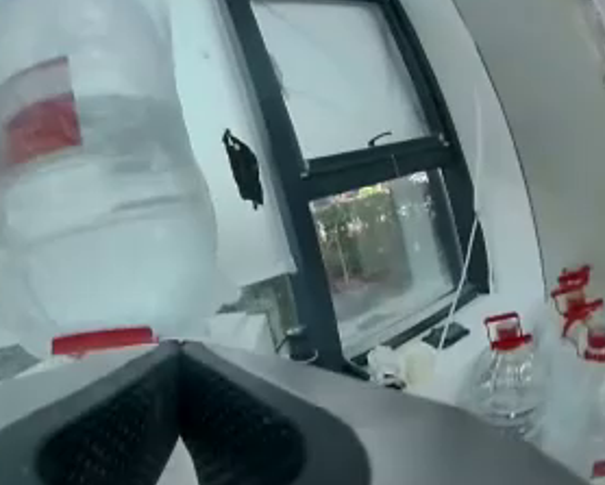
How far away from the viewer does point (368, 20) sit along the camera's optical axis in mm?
1415

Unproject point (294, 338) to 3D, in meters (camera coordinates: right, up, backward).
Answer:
(-0.015, -0.281, -0.993)

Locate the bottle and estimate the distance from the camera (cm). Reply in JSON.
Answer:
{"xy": [90, 153], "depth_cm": 23.2}

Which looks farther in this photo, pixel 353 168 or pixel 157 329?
pixel 353 168

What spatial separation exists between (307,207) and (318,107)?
387 mm

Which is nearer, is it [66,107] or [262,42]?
[66,107]

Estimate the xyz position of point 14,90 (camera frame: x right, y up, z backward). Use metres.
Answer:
(-0.266, 0.143, -0.209)

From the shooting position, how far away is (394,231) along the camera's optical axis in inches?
56.96

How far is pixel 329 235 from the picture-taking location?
4.090 feet

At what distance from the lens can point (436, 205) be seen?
1.619 m

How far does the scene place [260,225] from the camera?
42.56 inches

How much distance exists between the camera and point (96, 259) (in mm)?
234

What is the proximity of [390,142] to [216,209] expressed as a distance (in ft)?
2.563

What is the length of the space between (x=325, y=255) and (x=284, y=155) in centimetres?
38.8

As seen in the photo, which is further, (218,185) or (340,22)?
(340,22)

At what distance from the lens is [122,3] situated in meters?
0.270

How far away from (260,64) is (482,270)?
1.312 metres

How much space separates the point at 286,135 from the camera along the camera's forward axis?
3.592 feet
